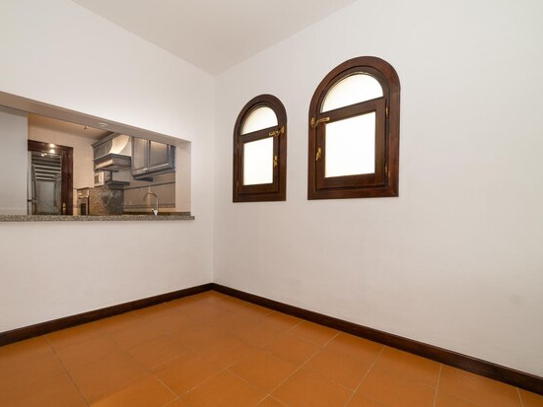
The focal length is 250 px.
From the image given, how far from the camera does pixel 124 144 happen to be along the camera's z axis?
15.1 ft

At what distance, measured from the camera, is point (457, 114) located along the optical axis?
181 cm

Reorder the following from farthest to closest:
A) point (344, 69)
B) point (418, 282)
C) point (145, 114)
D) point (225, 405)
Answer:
point (145, 114)
point (344, 69)
point (418, 282)
point (225, 405)

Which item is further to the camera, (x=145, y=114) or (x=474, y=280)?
(x=145, y=114)

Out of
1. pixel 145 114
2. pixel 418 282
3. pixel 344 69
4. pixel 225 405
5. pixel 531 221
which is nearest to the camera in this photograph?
pixel 225 405

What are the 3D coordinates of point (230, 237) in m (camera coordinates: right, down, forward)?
(-0.56, 0.46, 3.22)

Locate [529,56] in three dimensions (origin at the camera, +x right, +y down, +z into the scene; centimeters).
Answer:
(157, -90, 161)

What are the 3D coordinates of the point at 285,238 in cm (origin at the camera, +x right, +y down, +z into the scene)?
(14, 39, 270)

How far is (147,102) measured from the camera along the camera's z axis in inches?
107

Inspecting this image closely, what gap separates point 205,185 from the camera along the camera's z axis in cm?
335

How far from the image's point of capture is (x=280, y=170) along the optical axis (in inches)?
108

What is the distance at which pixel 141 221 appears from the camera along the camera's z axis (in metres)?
2.70

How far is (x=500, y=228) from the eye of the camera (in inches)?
65.8

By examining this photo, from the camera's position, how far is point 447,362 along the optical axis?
180 centimetres

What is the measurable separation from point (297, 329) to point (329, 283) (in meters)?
0.52

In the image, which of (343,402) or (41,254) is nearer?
(343,402)

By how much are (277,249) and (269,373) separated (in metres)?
1.29

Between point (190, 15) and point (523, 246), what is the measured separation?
3.22m

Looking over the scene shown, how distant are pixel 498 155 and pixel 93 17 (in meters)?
3.54

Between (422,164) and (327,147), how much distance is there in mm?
813

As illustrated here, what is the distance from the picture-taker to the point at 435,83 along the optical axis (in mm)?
1887

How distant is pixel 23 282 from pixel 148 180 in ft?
10.3

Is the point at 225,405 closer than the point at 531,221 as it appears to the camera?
Yes
